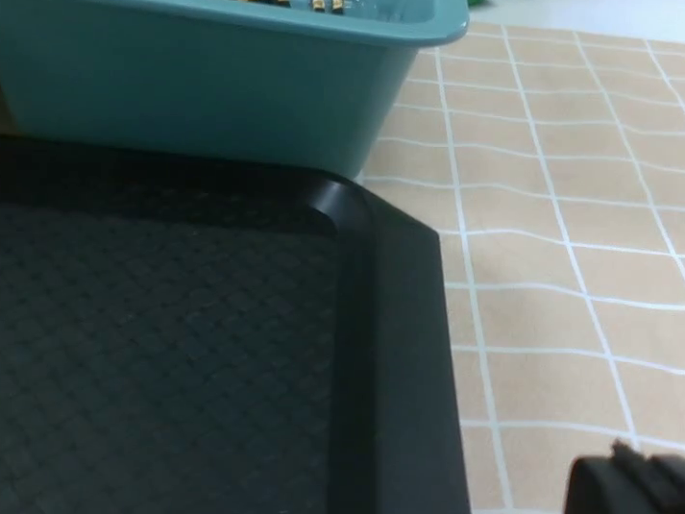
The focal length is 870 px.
- closest between the spot at pixel <16, 373> and the spot at pixel <389, 42>: the spot at pixel <16, 373>
- closest between the spot at pixel <157, 258> and the spot at pixel <509, 76>: the spot at pixel <157, 258>
- closest between the spot at pixel <494, 187> and the spot at pixel <8, 337>: the spot at pixel <8, 337>
